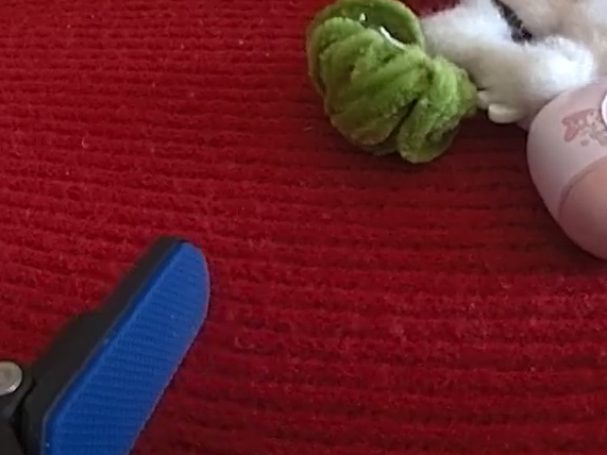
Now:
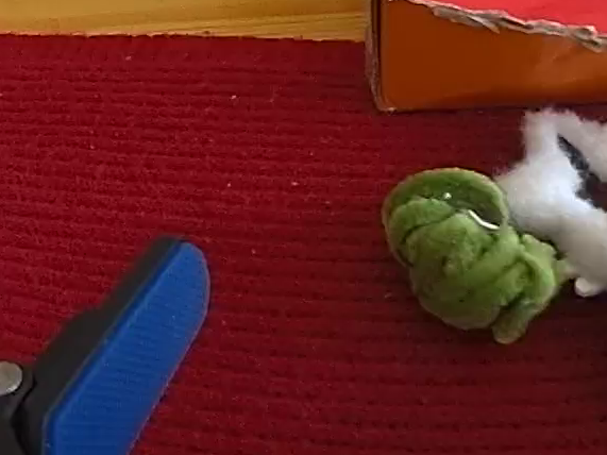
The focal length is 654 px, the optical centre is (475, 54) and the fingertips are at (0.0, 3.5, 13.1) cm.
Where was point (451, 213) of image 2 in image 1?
[361, 29]
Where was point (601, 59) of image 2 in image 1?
out of view
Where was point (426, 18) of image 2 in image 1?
out of view
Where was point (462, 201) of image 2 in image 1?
[376, 22]
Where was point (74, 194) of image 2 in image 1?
[45, 60]
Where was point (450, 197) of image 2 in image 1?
[364, 18]
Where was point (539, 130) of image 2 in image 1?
out of view
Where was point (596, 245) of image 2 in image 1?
[506, 64]
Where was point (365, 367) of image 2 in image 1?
[274, 187]
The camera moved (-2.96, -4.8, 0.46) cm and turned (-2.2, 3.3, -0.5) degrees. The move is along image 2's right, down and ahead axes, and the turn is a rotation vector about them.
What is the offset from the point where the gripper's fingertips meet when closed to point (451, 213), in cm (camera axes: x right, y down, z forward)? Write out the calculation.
In image 1: (361, 29)
Lens distortion: small
Corrected for the turn = (361, 29) rotated by (2.2, -3.3, 0.5) degrees = (322, 2)
Parallax in y = 2 - 213 = -211 px
Pixels from centre = 2 - 54 = -52 px
Depth = (focal length * move down - pixels from centre * move ahead) / parallax = (654 * (-4.8) - (-52) * 0.46) / (-211) = (-3139.2 - (-23.92)) / (-211) = -3115.28 / (-211) = 14.8 cm
Right of the camera = (x - centre x) * depth / focal length = (451 - 475) * 14.8 / 654 = -0.5 cm
Down from the camera = (y - centre y) * depth / focal length = (213 - 54) * 14.8 / 654 = 3.6 cm
Offset = (right, down, depth) - fingertips = (-0.5, 3.6, 14.8) - (0.0, 3.5, 13.1) = (-0.5, 0.1, 1.7) cm
Would the fingertips close on that exact spot? no
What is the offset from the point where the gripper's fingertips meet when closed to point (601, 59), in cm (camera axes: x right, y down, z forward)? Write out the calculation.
In image 1: out of view, so can't triangulate
Depth ~ 17.8 cm
Right of the camera = (x - centre x) * depth / focal length = (601 - 475) * 17.8 / 654 = 3.4 cm
Down from the camera = (y - centre y) * depth / focal length = (59 - 54) * 17.8 / 654 = 0.1 cm
Offset = (right, down, depth) - fingertips = (3.4, 0.1, 17.8) - (0.0, 3.5, 13.1) = (3.4, -3.4, 4.7) cm
Would the fingertips close on that exact spot? no
